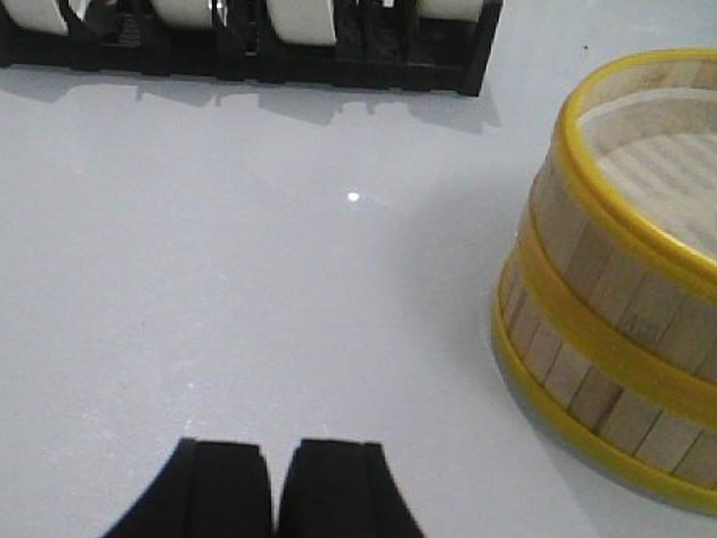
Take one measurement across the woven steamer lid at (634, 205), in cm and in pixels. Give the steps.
Physical span ≈ 20.6 cm
Endpoints: (634, 56), (634, 482)
Span in the image = 482 - 56 = 426 px
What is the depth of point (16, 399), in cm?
39.6
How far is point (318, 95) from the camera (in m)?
0.625
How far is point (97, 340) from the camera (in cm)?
42.7
